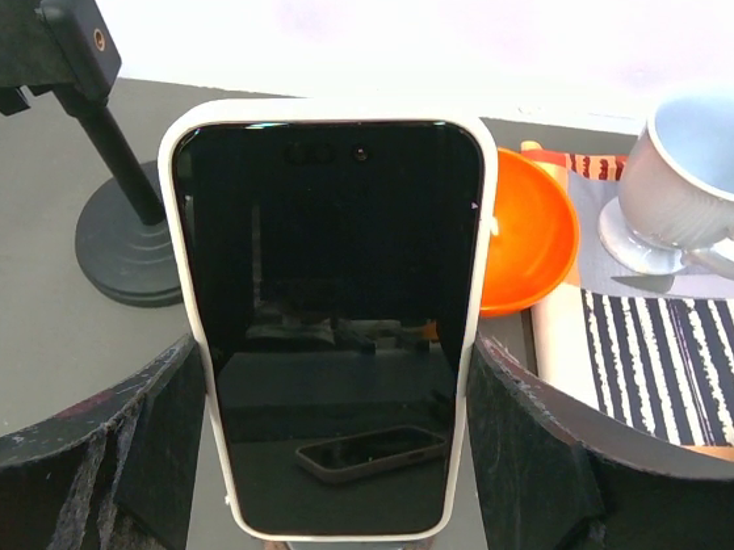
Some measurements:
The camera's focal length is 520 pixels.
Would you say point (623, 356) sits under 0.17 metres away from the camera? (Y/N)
N

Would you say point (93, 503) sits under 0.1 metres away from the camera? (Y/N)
Y

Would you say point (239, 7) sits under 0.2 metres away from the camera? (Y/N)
N

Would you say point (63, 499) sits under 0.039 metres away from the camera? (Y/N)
N

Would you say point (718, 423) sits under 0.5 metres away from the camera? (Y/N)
Y

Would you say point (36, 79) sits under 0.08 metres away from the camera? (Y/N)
N

